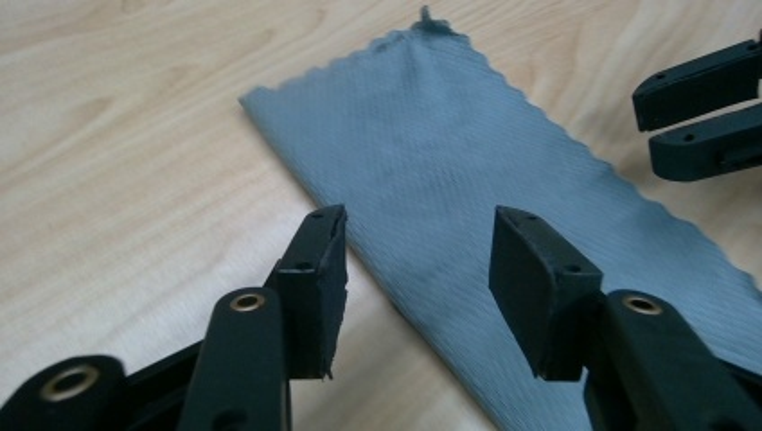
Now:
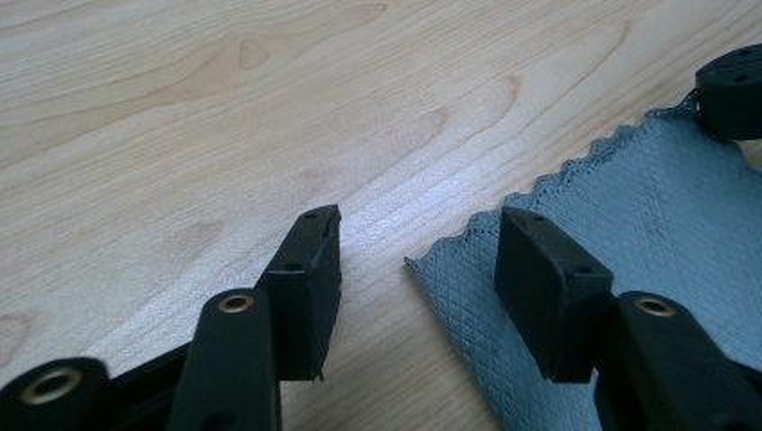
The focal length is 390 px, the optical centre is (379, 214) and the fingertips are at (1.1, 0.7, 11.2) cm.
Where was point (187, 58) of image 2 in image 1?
[82, 8]
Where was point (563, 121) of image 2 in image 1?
[354, 31]
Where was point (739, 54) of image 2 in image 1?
out of view
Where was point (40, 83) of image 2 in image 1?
out of view
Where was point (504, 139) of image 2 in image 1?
[312, 43]
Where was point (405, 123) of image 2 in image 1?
[243, 37]
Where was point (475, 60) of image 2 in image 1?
[296, 1]
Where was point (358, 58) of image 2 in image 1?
[211, 3]
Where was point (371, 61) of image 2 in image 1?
[220, 5]
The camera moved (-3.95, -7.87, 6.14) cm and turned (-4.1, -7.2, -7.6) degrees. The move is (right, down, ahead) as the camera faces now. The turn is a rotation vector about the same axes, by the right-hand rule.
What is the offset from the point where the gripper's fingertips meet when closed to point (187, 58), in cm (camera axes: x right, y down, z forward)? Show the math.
Match in image 1: (82, 8)
Lens distortion: small
Without the rotation = (82, 8) rotated by (4.1, 7.2, 7.6) degrees = (172, -45)
Disparity in y = -45 - 58 = -103 px
Pixels from centre = -45 - 214 = -259 px
Depth = (focal length * move down - pixels from centre * move ahead) / disparity = (390 * (-7.87) - (-259) * 6.14) / (-103) = (-3069.3 - (-1590.26)) / (-103) = -1479.04 / (-103) = 14.4 cm
Right of the camera = (x - centre x) * depth / focal length = (187 - 379) * 14.4 / 390 = -7.1 cm
Down from the camera = (y - centre y) * depth / focal length = (58 - 214) * 14.4 / 390 = -5.8 cm
Offset = (right, down, depth) - fingertips = (-7.1, -5.8, 14.4) - (1.1, 0.7, 11.2) = (-8.2, -6.5, 3.2) cm
Is that point where the fingertips would close? no
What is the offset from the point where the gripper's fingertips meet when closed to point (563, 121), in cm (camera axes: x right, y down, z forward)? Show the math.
Match in image 1: (354, 31)
Lens distortion: small
Without the rotation = (354, 31) rotated by (4.1, 7.2, 7.6) degrees = (430, -4)
Disparity in x = 430 - 563 = -133 px
Pixels from centre = 430 - 379 = 51 px
Depth = (focal length * move right - pixels from centre * move ahead) / disparity = (390 * (-3.95) - 51 * 6.14) / (-133) = (-1540.5 - 313.14) / (-133) = -1853.64 / (-133) = 13.9 cm
Right of the camera = (x - centre x) * depth / focal length = (563 - 379) * 13.9 / 390 = 6.6 cm
Down from the camera = (y - centre y) * depth / focal length = (121 - 214) * 13.9 / 390 = -3.3 cm
Offset = (right, down, depth) - fingertips = (6.6, -3.3, 13.9) - (1.1, 0.7, 11.2) = (5.5, -4.0, 2.7) cm
Is that point where the fingertips would close? no
